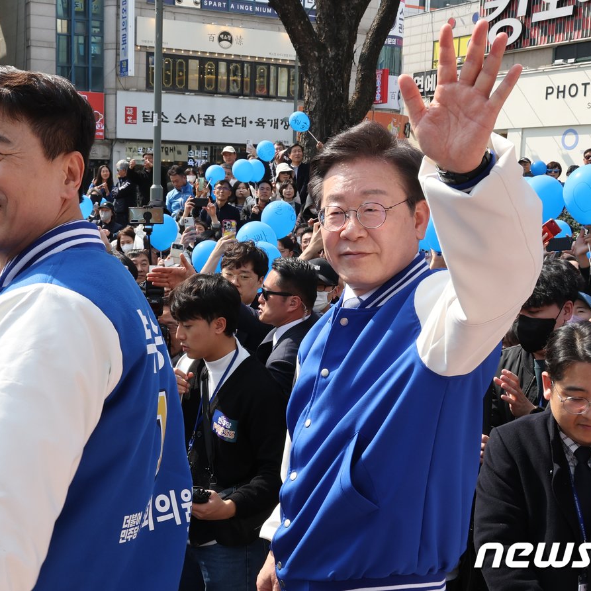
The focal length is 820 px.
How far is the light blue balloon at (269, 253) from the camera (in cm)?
662.1
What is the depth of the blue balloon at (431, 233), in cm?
611.3
